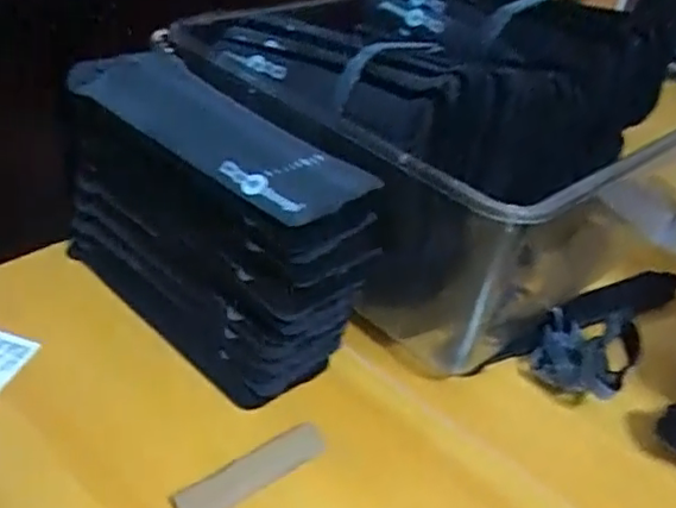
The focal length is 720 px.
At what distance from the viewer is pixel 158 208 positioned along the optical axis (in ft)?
1.429

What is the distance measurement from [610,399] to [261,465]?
223 mm

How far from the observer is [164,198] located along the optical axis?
0.426 m

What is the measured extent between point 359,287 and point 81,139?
20.0 centimetres

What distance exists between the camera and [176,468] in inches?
14.56

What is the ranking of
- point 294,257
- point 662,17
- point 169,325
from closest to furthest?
point 294,257
point 169,325
point 662,17

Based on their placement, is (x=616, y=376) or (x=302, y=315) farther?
(x=616, y=376)

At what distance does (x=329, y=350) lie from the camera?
43.7 centimetres

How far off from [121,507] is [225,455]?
5.8cm

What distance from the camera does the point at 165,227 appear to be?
438 mm

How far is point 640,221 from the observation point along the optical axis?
2.319ft

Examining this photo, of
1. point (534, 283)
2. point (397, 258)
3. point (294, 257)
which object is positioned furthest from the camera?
point (534, 283)

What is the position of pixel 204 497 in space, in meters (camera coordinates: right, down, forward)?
(-0.067, 0.121, 0.359)

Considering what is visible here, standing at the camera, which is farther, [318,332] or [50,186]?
[50,186]

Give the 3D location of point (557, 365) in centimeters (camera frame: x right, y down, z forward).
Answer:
(13.5, 6.8, 44.8)

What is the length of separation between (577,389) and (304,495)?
18.8cm

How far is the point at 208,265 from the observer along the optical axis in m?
0.422

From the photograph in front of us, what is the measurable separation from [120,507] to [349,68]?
28.5 centimetres

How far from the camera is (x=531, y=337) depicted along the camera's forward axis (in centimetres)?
47.9

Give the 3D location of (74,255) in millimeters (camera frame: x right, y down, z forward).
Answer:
(-188, 1, 504)

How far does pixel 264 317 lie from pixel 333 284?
0.045 metres

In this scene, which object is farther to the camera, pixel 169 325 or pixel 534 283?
pixel 534 283

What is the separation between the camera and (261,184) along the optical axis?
1.238ft
